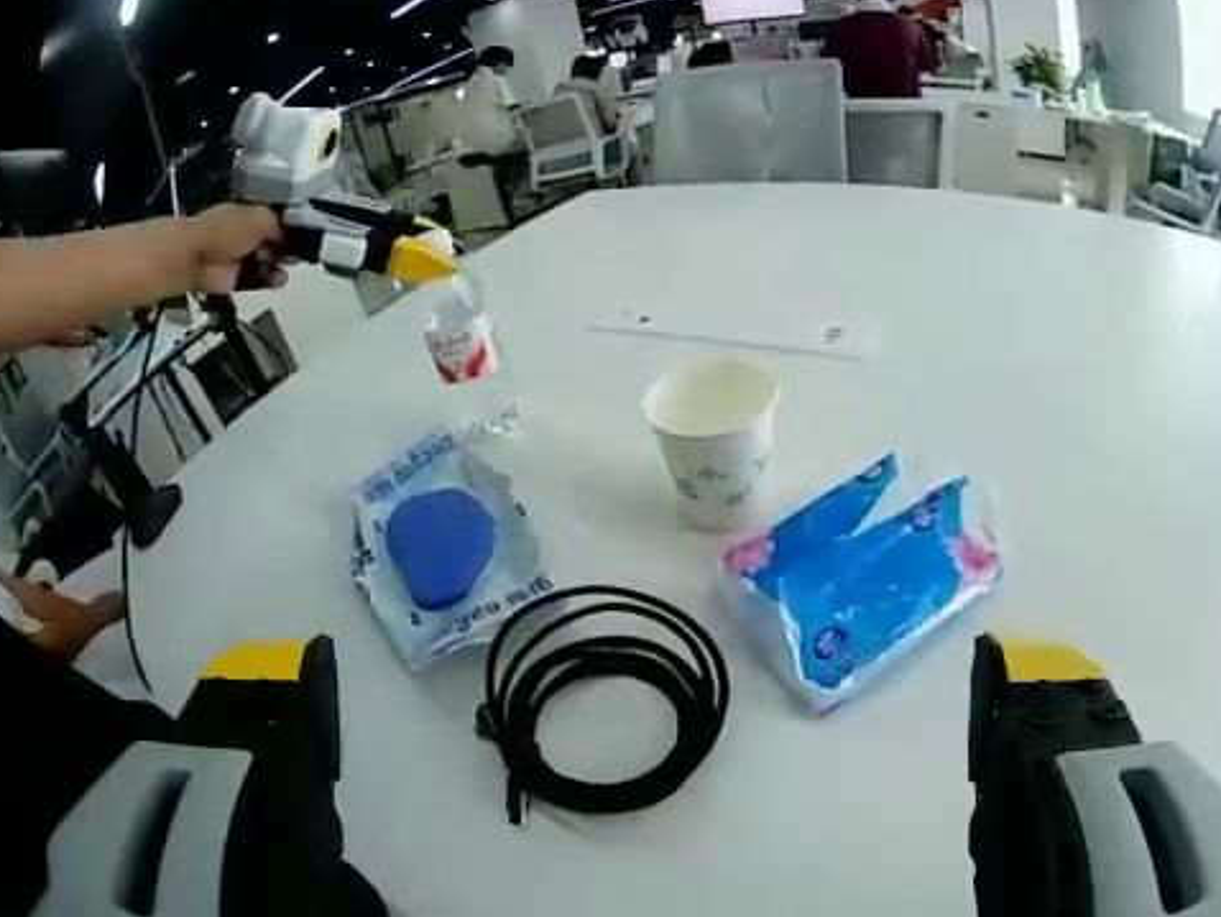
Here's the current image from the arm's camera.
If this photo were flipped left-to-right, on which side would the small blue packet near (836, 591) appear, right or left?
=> left
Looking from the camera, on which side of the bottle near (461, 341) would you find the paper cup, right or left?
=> right
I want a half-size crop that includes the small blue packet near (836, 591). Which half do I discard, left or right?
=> left
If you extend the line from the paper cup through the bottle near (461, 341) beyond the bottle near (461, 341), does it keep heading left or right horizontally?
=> left
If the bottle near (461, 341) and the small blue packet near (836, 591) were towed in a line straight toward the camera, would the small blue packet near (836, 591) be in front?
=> yes
